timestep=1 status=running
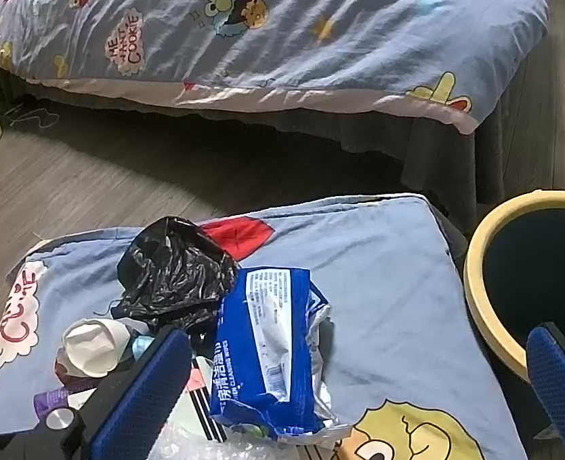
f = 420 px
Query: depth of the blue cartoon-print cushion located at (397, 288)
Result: 0.383 metres
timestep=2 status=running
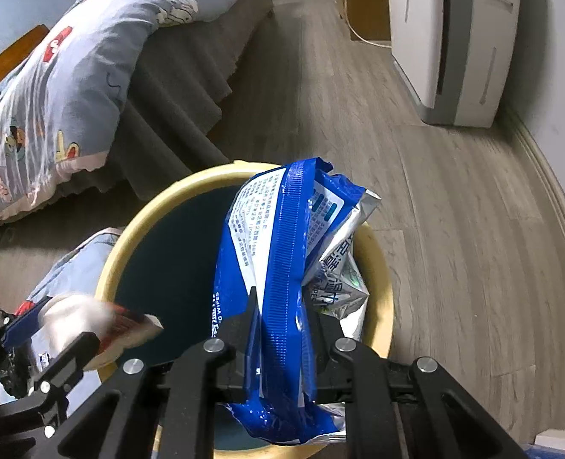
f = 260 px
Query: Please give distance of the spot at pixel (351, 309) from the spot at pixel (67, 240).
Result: 0.939 metres
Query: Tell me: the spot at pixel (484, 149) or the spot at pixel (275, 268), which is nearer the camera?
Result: The spot at pixel (275, 268)
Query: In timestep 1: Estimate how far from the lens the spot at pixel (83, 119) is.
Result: 1.280 metres
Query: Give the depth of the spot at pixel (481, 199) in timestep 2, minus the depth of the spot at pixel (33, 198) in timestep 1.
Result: -0.571 metres
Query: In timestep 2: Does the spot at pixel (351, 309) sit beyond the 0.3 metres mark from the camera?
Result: Nope
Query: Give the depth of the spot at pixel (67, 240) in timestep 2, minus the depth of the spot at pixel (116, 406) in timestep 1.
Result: 0.589 metres
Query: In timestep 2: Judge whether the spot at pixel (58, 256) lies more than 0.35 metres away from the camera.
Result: Yep
